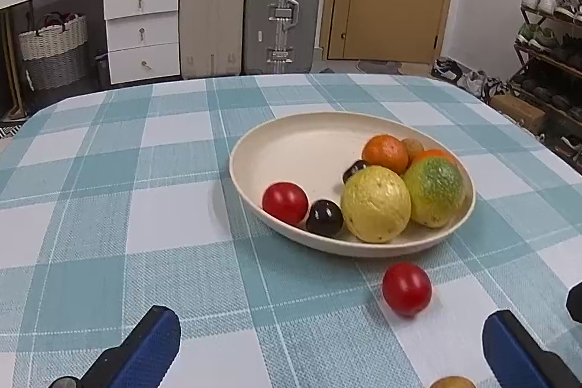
> If y increases upward from the bottom of the image, is the y of the loose red tomato located at x=406, y=288 minus the y of the green-orange fruit located at x=434, y=189 negative or positive?
Negative.
> Suppose a toy car drives from the green-orange fruit located at x=434, y=189 straight to the photo's left side. Does it have to cross the middle of the photo?
Yes.
